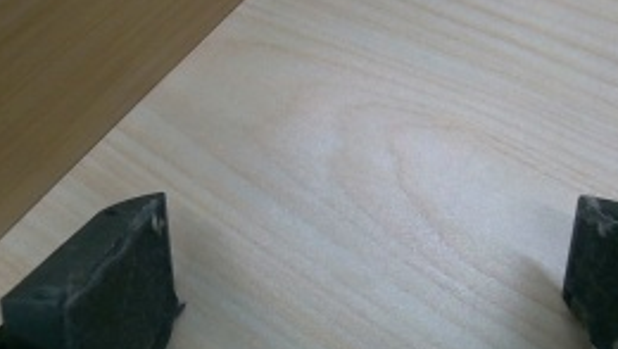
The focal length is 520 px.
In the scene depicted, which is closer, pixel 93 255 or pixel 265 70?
pixel 93 255

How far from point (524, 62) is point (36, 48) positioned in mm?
112

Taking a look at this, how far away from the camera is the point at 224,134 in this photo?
12.3cm

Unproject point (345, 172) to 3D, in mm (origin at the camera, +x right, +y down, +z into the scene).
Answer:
(8, 0, 117)

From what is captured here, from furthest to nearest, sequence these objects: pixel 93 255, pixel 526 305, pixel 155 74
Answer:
pixel 155 74 > pixel 526 305 > pixel 93 255

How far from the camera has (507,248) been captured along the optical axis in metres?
0.106

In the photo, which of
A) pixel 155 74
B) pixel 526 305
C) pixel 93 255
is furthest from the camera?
pixel 155 74

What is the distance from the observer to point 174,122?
126mm

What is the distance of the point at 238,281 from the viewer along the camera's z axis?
0.343 ft

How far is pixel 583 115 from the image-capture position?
12.3 cm

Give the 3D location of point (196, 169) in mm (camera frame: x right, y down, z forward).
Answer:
(-26, -1, 118)

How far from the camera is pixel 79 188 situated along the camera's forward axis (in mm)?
117

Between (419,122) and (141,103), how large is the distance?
6.8cm

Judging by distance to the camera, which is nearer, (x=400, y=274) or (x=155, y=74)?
(x=400, y=274)

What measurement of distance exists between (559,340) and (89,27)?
0.111 m

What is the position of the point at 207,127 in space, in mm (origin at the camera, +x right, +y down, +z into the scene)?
(-24, -11, 125)

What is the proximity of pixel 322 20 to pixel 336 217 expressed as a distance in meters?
0.060

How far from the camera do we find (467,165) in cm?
11.7

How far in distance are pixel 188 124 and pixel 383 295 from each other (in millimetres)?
61

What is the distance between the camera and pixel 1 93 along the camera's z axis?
9.5cm

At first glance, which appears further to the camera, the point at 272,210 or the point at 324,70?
the point at 324,70

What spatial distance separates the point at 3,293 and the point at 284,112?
7.1cm

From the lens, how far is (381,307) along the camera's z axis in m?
0.101
